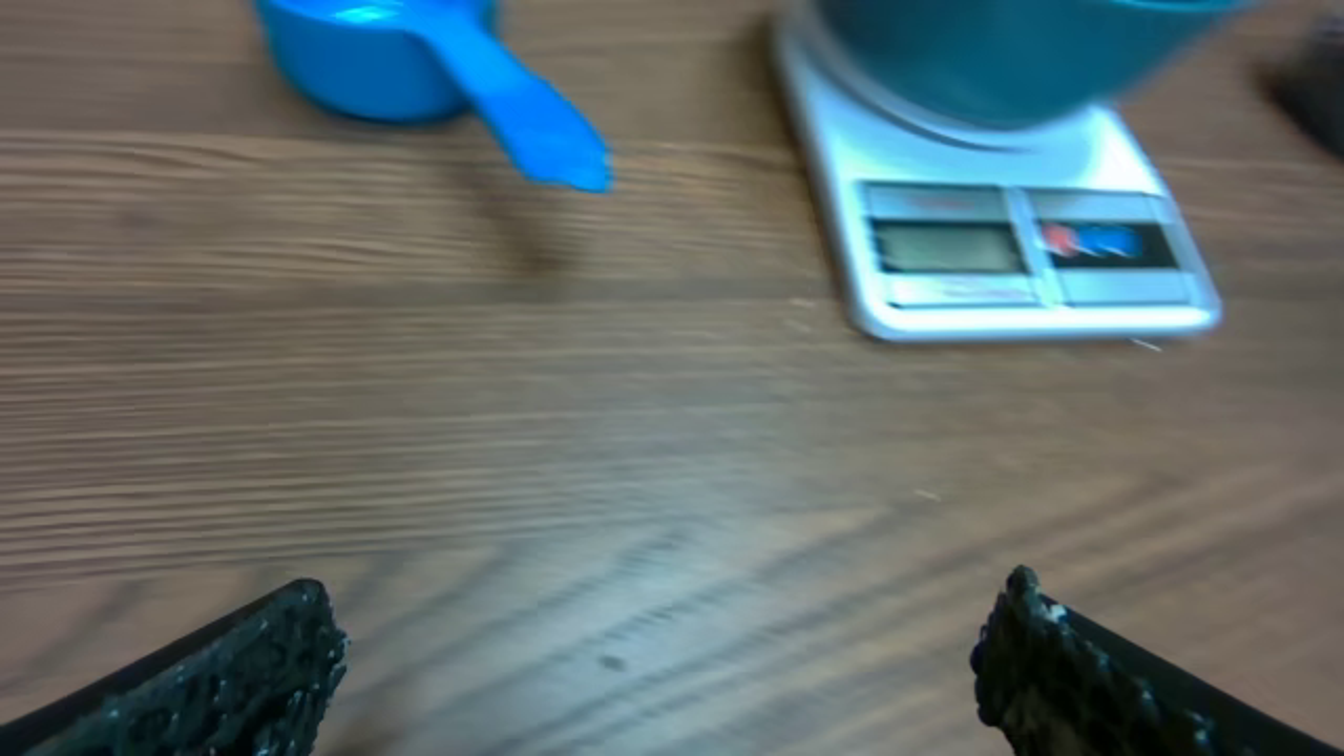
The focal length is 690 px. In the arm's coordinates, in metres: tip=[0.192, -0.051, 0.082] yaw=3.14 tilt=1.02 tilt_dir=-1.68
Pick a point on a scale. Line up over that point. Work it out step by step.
Scale: at (1011, 234)
Going straight down, the gripper lands at: (604, 701)
Gap right in the image ≈ 0.147 m
Gap up in the image ≈ 0.167 m
Image right, in the arm's axes = (cos(yaw), sin(yaw)) = (cos(3.14), sin(3.14)) = (-1.000, 0.002)
Image up, in the arm's axes = (-sin(yaw), cos(yaw)) = (-0.002, -1.000)
Move = gap right * image right + gap up * image up = 0.147 * (-1.000, 0.002) + 0.167 * (-0.002, -1.000) = (-0.147, -0.167) m
Target = tip + move = (0.192, -0.051) + (-0.147, -0.167) = (0.045, -0.218) m
Length of the move = sqrt((-0.147)^2 + (-0.167)^2) = 0.222 m
Lined up before the move (within 0.02 m)? 0.222 >= 0.02, so no
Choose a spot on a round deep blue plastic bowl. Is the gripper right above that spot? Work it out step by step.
Round deep blue plastic bowl: at (370, 74)
Going straight down, the gripper lands at: (604, 701)
Gap right in the image ≈ -0.095 m
Gap up in the image ≈ 0.191 m
Image right, in the arm's axes = (cos(yaw), sin(yaw)) = (cos(3.14), sin(3.14)) = (-1.000, 0.002)
Image up, in the arm's axes = (-sin(yaw), cos(yaw)) = (-0.002, -1.000)
Move = gap right * image right + gap up * image up = -0.095 * (-1.000, 0.002) + 0.191 * (-0.002, -1.000) = (0.095, -0.191) m
Target = tip + move = (0.192, -0.051) + (0.095, -0.191) = (0.287, -0.242) m
Length of the move = sqrt(0.095^2 + (-0.191)^2) = 0.213 m
Lined up (within 0.02 m)? 0.213 >= 0.02, so no
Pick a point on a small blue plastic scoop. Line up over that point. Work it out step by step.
Small blue plastic scoop: at (549, 137)
Going straight down, the gripper lands at: (604, 701)
Gap right in the image ≈ -0.031 m
Gap up in the image ≈ 0.149 m
Image right, in the arm's axes = (cos(yaw), sin(yaw)) = (cos(3.14), sin(3.14)) = (-1.000, 0.002)
Image up, in the arm's axes = (-sin(yaw), cos(yaw)) = (-0.002, -1.000)
Move = gap right * image right + gap up * image up = -0.031 * (-1.000, 0.002) + 0.149 * (-0.002, -1.000) = (0.031, -0.149) m
Target = tip + move = (0.192, -0.051) + (0.031, -0.149) = (0.223, -0.200) m
Length of the move = sqrt(0.031^2 + (-0.149)^2) = 0.152 m
Lined up before the move (within 0.02 m)? 0.152 >= 0.02, so no
